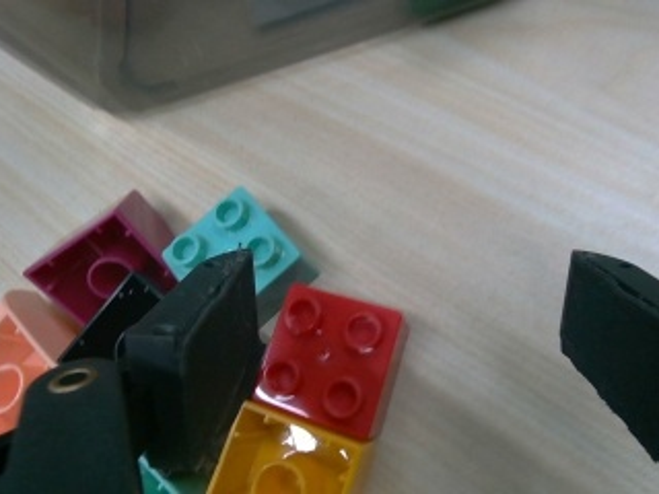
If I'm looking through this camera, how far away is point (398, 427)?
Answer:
Approximately 12.0cm.
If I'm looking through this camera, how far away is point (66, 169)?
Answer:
Approximately 18.6cm.
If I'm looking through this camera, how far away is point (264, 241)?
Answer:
Approximately 12.7cm.
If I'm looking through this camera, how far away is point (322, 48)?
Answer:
Approximately 16.4cm.
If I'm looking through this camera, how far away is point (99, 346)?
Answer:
Approximately 12.8cm.
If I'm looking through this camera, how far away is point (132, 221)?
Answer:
Approximately 13.6cm.
